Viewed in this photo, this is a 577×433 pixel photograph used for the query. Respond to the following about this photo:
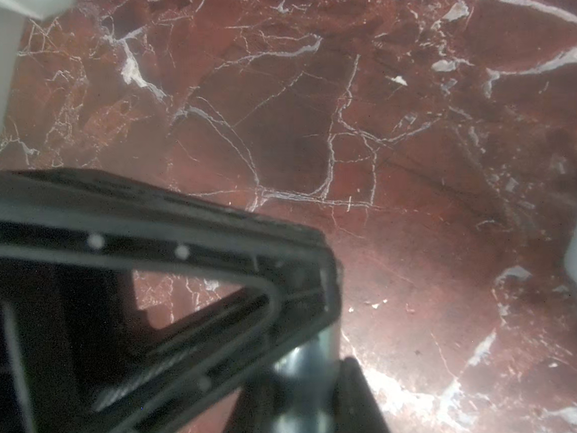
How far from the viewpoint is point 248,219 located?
0.276 ft

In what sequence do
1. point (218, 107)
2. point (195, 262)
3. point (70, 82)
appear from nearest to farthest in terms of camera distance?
point (195, 262) < point (218, 107) < point (70, 82)

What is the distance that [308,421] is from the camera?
83mm

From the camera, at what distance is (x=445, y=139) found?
0.193 m

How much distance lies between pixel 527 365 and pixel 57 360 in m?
0.200

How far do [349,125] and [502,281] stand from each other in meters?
0.121

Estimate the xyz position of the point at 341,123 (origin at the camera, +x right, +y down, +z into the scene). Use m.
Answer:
(0.036, -0.059, 0.222)

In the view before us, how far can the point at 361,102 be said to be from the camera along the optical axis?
21.6 cm

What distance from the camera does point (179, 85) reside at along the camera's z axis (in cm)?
28.8

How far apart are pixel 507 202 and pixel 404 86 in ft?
0.281

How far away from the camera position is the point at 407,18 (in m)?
0.204

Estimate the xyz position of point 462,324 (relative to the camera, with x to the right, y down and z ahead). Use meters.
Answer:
(0.095, 0.054, 0.188)

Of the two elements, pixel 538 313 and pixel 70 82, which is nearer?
pixel 538 313

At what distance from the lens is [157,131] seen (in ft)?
0.974

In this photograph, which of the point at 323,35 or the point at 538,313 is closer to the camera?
the point at 538,313

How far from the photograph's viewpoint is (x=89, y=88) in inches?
13.46

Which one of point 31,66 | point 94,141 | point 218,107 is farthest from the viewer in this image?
point 31,66

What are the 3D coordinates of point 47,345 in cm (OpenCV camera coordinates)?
(-4.8, 2.3, 7.2)

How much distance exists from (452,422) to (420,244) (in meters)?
0.088

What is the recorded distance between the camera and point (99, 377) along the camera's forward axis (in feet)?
0.281

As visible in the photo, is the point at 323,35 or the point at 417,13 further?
the point at 323,35

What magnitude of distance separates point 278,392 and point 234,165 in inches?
7.64

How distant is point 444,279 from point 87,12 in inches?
16.28
